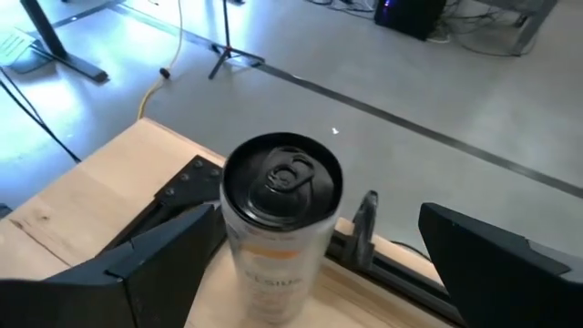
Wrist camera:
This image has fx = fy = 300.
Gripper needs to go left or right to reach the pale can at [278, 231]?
left

